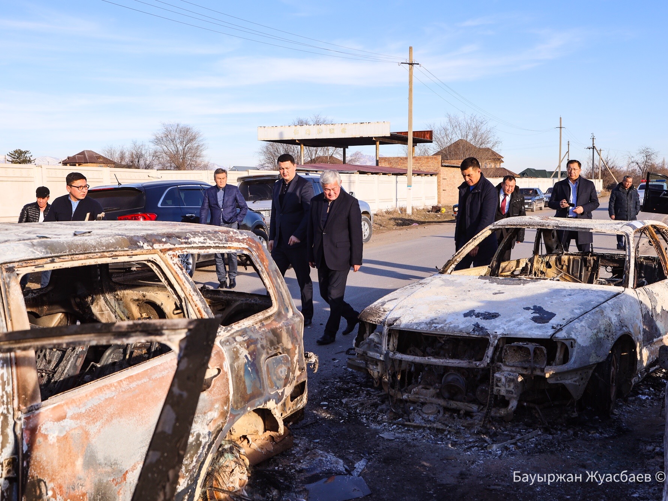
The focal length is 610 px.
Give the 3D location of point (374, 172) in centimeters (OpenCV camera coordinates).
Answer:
(242, -460, 3595)

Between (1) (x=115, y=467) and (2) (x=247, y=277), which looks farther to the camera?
(2) (x=247, y=277)

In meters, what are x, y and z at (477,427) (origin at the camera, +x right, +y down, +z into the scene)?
(0.94, 1.15, 3.94)

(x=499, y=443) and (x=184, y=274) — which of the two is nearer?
(x=184, y=274)

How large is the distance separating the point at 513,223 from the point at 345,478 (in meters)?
3.15

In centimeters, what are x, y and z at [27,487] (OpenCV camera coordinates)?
(-95, 73, 188)

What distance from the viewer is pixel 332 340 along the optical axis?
6164mm

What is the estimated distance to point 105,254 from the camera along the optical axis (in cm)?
242

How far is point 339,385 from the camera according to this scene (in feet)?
16.4

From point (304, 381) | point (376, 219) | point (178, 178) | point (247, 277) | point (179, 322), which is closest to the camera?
point (179, 322)

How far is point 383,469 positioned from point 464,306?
1.40 m

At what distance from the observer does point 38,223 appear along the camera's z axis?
3.16m

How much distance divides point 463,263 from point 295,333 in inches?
180

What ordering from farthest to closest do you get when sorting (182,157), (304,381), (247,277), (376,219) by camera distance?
(182,157) → (376,219) → (247,277) → (304,381)

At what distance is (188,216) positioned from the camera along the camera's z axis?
9645 mm

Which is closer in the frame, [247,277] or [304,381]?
[304,381]

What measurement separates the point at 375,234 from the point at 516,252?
7.02 metres

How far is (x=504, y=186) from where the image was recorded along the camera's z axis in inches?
378

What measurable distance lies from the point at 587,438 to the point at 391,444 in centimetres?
127

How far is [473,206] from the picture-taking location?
6870 millimetres

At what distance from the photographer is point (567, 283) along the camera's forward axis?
4.89 m

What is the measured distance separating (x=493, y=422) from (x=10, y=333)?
3.28 meters

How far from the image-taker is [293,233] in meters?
6.76
